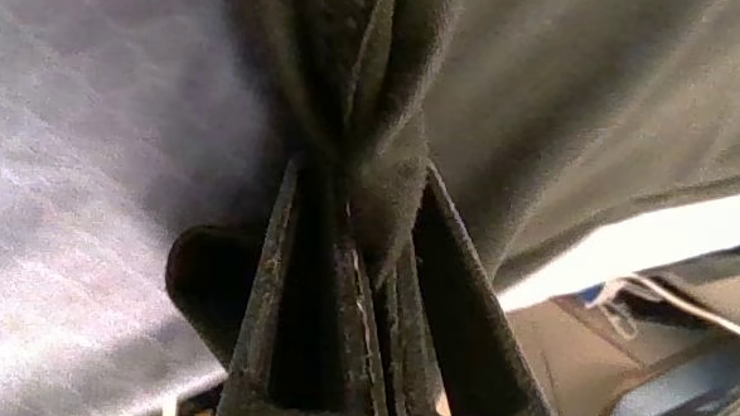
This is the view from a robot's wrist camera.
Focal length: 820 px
So how far away from us is the spot at 451,90 in this picture? [m] 0.156 m
The spot at 676,378 vs the spot at 673,114: is the first one farther from the camera? yes
Determine the distance from the spot at 738,134 to the spot at 678,343. [m] 1.301 m
